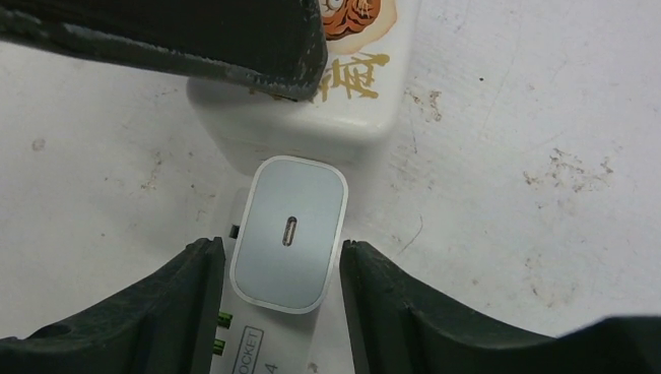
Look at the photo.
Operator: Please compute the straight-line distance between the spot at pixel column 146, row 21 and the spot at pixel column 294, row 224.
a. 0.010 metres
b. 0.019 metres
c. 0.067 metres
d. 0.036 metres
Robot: c.
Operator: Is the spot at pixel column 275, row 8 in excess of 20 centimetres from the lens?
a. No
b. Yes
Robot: a.
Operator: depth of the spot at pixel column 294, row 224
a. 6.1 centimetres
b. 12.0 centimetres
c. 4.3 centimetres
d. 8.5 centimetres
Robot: b.
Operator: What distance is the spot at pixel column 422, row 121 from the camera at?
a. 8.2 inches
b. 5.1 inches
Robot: a.
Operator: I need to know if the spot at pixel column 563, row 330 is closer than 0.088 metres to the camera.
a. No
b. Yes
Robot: a.
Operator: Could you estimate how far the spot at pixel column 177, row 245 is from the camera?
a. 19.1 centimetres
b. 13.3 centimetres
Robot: a.
